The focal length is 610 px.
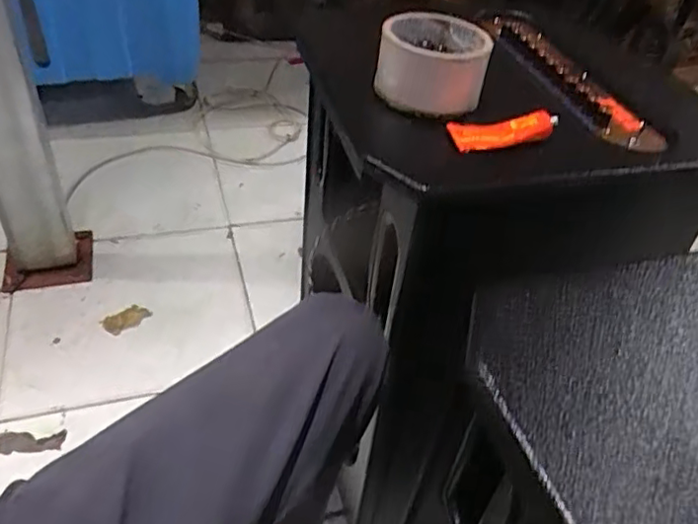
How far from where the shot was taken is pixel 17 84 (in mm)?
921

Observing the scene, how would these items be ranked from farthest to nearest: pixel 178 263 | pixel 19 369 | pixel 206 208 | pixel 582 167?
pixel 206 208, pixel 178 263, pixel 19 369, pixel 582 167

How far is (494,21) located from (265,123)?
3.412ft

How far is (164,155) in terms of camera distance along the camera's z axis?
138.6cm

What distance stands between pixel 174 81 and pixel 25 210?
2.109ft

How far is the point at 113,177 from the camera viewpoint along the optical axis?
130.6 cm

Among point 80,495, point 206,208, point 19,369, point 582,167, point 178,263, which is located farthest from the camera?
point 206,208

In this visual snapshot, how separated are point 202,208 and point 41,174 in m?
0.36

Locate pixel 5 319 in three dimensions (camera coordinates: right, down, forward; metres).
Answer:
(-0.570, 0.095, 1.032)

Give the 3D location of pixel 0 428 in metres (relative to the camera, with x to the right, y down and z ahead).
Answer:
(-0.501, 0.240, 0.893)

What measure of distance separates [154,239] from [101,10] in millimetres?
492

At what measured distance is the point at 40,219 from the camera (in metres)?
1.05

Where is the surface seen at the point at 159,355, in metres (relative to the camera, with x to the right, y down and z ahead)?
(-0.314, 0.155, 1.021)

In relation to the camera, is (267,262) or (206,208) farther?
(206,208)

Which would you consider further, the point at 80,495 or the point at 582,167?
the point at 582,167

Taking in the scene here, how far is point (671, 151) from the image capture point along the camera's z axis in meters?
0.46

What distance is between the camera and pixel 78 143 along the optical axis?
1.35m

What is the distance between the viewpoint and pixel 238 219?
1279mm

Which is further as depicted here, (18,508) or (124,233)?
(124,233)

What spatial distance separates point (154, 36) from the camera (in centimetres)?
150.1

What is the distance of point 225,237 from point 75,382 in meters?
0.40

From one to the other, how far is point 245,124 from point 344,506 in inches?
47.14

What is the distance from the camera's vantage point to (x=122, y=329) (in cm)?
105.4
